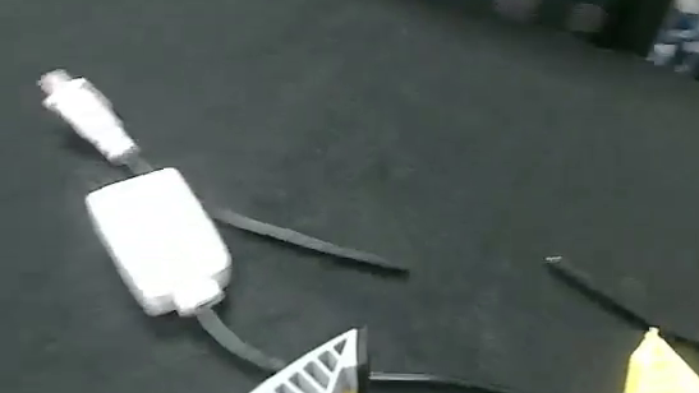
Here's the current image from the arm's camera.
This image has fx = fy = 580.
Query: Check whether the small white plug at pixel column 84, row 107 measures more than 0.03 m from side to side. (yes/no)
Result: No
Query: Need to know the nearer one: the white socket block at pixel column 155, row 241 or the small white plug at pixel column 84, row 107.
Result: The white socket block
